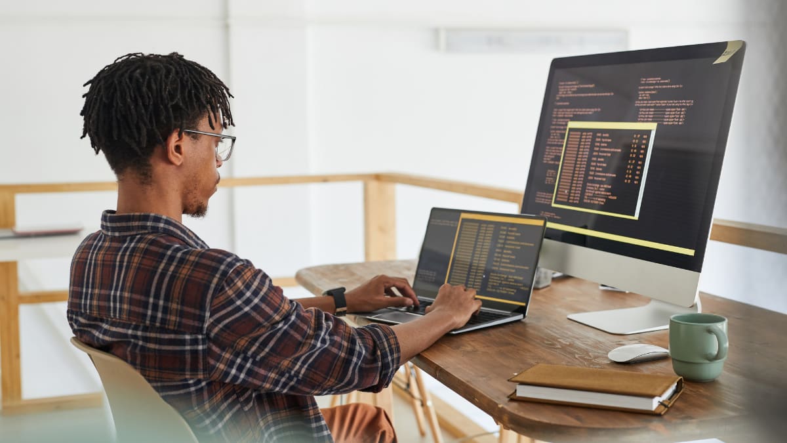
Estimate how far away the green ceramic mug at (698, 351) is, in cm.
94.9
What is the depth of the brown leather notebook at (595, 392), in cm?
86.2
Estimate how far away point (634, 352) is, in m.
1.049
